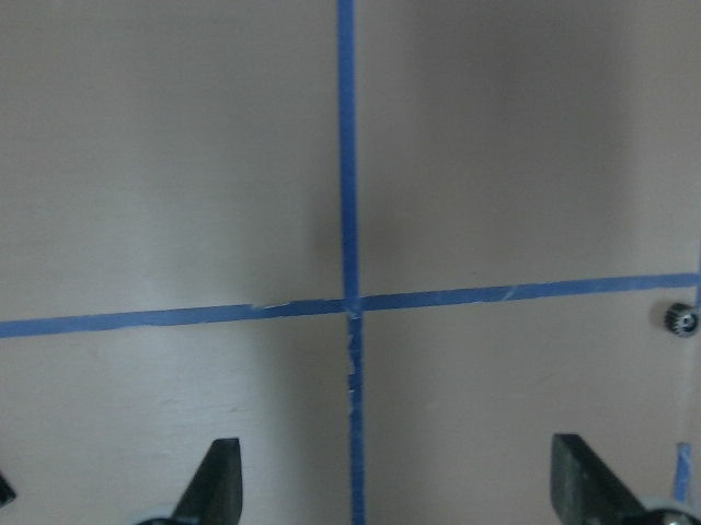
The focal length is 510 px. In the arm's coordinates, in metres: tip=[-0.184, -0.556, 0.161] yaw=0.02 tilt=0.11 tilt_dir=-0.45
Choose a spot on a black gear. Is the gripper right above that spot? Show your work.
Black gear: at (682, 316)
Spot straight below the gripper: (348, 315)
Error right in the image ~ 0.229 m
Error up in the image ~ -0.010 m
Image right, in the arm's axes = (cos(yaw), sin(yaw)) = (cos(0.02), sin(0.02)) = (1.000, 0.020)
Image up, in the arm's axes = (-sin(yaw), cos(yaw)) = (-0.020, 1.000)
Move = error right * image right + error up * image up = 0.229 * (1.000, 0.020) + (-0.010) * (-0.020, 1.000) = (0.229, -0.005) m
Goal = tip + move = (-0.184, -0.556) + (0.229, -0.005) = (0.045, -0.561) m
Length of the move = sqrt(0.229**2 + (-0.005)**2) = 0.229 m
Lined up (within 0.02 m)? 0.229 >= 0.02, so no
